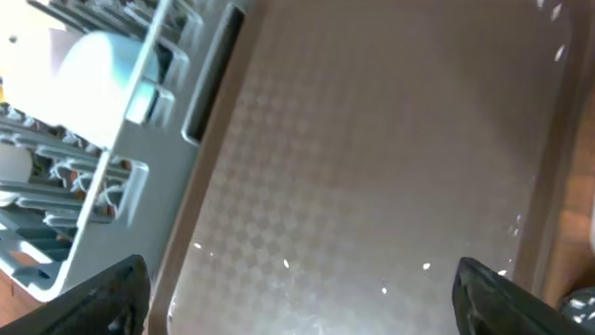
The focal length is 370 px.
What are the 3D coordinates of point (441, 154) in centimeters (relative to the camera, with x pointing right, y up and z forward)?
(11.1, 1.0, 28.1)

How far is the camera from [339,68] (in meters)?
0.333

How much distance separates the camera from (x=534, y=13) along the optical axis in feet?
0.888

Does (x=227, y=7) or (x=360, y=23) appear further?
(x=227, y=7)

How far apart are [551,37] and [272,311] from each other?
305mm

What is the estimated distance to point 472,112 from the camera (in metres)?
0.277

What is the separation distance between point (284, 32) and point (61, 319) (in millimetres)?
347

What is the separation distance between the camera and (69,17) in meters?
0.425

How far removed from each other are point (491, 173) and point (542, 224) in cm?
4.5

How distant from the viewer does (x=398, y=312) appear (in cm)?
27.3

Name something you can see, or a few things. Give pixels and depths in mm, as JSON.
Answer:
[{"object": "brown serving tray", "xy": [391, 146], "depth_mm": 299}]

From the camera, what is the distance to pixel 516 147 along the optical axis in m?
0.260

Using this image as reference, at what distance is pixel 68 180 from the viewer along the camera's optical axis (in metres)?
0.453

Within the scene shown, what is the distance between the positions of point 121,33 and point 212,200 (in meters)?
0.220

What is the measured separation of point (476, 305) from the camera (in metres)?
0.085

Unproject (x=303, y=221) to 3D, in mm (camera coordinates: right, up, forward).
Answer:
(5, -46, 320)

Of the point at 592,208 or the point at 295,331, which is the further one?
the point at 295,331

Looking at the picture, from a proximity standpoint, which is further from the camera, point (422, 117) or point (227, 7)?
point (227, 7)
